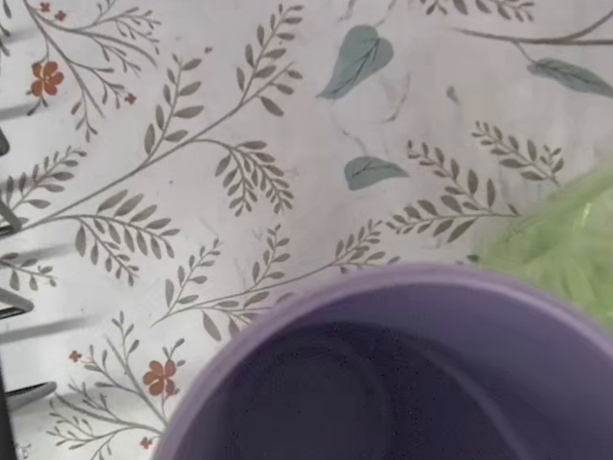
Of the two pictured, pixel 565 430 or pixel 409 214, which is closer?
pixel 565 430

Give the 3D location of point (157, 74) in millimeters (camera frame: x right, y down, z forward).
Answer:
(-57, -54, 218)

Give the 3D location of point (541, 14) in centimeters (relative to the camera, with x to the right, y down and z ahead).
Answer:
(8.5, -7.4, 23.4)

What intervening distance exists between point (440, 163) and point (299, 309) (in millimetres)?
152

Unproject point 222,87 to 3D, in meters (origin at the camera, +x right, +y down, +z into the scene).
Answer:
(-0.033, -0.049, 0.219)

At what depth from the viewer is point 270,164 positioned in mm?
218

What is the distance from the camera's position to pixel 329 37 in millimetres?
226

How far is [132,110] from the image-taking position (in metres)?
0.215

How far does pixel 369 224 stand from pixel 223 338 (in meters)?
0.067

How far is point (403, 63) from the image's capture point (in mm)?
227

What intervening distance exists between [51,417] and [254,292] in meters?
0.087

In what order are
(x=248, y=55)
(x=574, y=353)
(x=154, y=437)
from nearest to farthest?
(x=574, y=353)
(x=154, y=437)
(x=248, y=55)

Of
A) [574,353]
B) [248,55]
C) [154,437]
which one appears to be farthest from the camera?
[248,55]

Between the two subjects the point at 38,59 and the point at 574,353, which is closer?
the point at 574,353

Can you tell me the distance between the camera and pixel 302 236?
215 mm

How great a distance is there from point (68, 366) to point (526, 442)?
0.155 metres

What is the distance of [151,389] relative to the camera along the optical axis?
0.203m

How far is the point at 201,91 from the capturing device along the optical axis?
8.60 inches

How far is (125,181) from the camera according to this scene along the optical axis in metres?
0.212

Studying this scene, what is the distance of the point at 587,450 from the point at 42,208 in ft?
0.609

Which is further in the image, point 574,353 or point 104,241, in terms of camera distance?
point 104,241

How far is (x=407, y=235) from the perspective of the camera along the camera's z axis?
220 mm

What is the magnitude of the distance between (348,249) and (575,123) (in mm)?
94
